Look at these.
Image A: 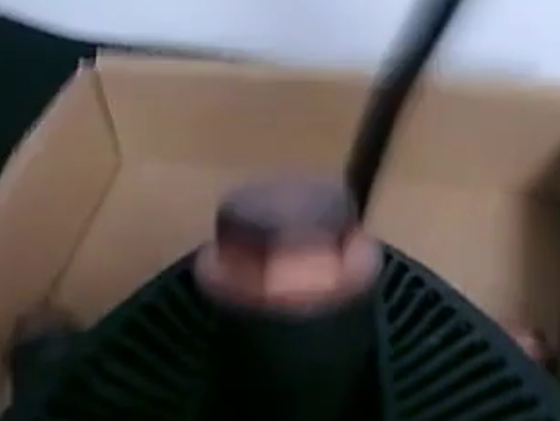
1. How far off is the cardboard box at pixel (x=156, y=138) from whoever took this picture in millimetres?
~328 mm
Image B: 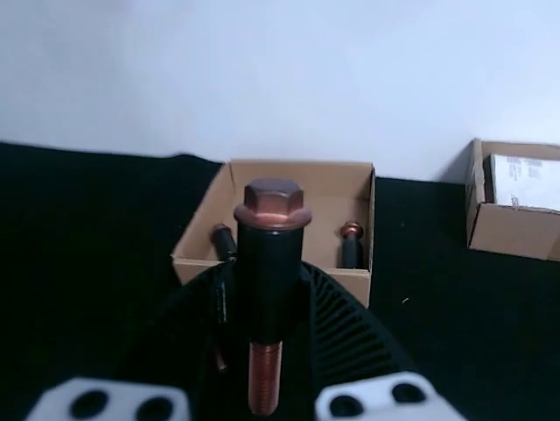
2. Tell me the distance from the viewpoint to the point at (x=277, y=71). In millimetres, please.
~402 mm
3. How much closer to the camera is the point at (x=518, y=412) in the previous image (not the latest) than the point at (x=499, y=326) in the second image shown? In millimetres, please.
183 mm
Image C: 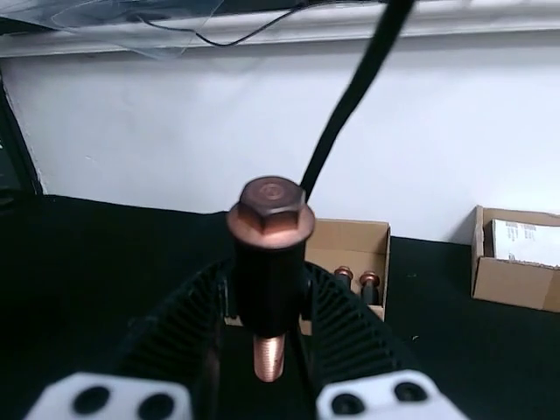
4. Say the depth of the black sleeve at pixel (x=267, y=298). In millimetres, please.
~120 mm
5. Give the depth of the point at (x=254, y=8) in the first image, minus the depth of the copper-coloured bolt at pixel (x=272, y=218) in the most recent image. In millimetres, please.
226 mm
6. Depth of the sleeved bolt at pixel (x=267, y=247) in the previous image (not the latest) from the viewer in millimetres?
~108 mm
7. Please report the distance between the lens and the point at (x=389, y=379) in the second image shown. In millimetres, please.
~80 mm
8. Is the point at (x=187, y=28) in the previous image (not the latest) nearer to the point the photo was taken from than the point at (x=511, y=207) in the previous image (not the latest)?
No
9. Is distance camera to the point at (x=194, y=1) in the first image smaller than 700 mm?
Yes
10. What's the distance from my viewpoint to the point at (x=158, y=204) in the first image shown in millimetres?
~323 mm
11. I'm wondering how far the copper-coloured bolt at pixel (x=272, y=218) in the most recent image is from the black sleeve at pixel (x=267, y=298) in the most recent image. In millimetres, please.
~28 mm
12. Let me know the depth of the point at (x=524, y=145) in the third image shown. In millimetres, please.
~456 mm
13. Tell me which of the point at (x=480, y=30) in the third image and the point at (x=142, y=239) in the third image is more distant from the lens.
The point at (x=142, y=239) in the third image
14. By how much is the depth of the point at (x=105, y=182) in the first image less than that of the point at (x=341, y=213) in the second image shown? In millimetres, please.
60 mm
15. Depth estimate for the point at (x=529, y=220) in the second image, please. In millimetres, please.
~302 mm
